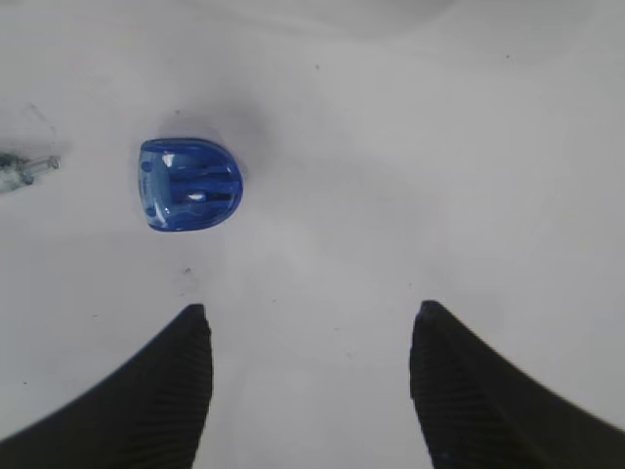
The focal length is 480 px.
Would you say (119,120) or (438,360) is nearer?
(438,360)

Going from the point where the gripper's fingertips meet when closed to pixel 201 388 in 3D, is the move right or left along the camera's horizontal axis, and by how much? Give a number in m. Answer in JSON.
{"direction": "left", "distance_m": 0.024}

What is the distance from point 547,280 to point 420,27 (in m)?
0.152

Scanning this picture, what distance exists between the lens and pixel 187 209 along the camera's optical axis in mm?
194

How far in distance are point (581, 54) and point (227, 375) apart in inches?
9.15

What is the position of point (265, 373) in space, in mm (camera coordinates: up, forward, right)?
(-80, 244, -25)

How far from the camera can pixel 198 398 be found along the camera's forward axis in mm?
105

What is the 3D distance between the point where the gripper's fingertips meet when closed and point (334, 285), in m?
0.117

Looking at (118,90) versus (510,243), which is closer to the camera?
(118,90)

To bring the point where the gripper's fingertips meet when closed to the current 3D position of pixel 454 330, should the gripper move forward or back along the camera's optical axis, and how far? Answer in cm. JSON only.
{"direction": "back", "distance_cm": 2.1}

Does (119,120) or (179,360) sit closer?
(179,360)

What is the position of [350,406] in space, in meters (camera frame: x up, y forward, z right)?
(-0.103, 0.260, 0.020)

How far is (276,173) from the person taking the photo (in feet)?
0.708

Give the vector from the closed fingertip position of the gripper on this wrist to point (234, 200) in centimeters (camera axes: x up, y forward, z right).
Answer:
(3.2, 7.6, -3.1)

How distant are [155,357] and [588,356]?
0.280m

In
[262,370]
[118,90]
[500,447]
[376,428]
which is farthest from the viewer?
[376,428]

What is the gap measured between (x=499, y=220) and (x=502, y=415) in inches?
7.48

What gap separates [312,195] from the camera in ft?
0.730

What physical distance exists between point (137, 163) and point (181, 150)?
1.04 inches

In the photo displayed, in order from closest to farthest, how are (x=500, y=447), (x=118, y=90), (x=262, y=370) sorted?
1. (x=500, y=447)
2. (x=118, y=90)
3. (x=262, y=370)

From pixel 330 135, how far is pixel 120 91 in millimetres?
89

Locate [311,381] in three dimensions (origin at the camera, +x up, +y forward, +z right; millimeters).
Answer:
(-86, 251, -2)

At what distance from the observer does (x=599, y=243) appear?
264 millimetres

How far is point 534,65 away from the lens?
0.749ft

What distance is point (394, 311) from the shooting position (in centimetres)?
24.9

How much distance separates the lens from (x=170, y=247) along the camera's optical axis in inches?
8.46

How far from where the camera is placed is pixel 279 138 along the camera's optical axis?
21.2 cm
